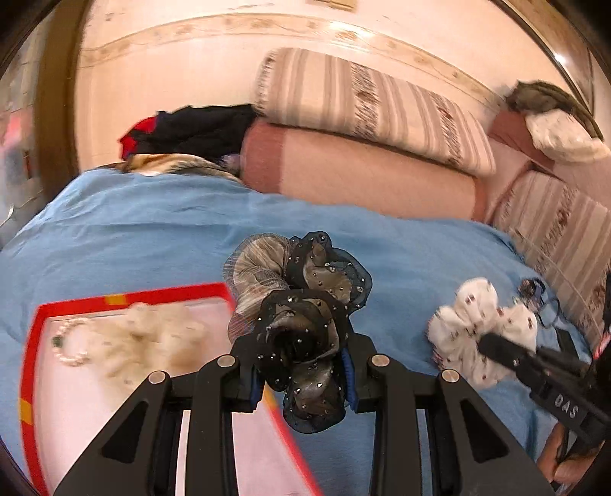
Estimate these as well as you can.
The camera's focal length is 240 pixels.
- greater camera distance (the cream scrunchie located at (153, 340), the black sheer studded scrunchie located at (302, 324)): The cream scrunchie
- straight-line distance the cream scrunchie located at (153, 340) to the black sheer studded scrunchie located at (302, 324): 171mm
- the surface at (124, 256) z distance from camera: 283mm
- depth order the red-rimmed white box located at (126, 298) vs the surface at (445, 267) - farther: The surface at (445, 267)
